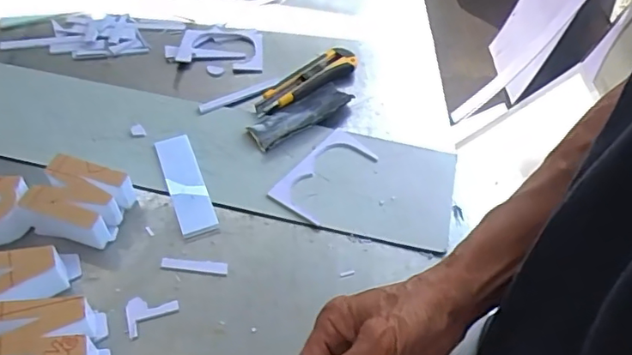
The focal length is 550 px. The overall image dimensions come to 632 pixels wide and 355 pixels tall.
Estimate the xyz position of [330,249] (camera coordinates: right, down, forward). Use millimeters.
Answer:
(15, 75, 576)

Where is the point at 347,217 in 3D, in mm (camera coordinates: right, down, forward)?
(34, 43, 598)

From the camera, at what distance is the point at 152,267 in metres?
0.558

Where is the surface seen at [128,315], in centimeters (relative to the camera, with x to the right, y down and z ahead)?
(-17.8, 13.0, 52.4)

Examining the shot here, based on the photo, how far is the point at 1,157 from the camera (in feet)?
2.086

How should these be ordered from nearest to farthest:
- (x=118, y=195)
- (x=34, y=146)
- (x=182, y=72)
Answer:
(x=118, y=195)
(x=34, y=146)
(x=182, y=72)

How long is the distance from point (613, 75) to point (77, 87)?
1.226 meters

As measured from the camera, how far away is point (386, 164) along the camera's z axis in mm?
643

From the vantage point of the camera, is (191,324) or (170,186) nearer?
(191,324)

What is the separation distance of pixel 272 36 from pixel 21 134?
34.2 centimetres

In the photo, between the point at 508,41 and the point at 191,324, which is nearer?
the point at 191,324

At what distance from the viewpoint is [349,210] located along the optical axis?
1.979 ft

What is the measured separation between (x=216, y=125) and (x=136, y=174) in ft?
0.373

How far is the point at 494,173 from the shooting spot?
1.477 meters

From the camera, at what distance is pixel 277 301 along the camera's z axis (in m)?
0.543

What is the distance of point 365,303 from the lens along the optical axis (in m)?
0.381

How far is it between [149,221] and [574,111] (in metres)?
1.192

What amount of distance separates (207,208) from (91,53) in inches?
12.08

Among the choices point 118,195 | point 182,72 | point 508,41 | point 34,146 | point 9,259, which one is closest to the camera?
point 9,259

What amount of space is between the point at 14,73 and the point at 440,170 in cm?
54.9

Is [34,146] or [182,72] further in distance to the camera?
[182,72]

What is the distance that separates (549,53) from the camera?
160.2 centimetres

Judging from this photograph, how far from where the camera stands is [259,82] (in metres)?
0.724
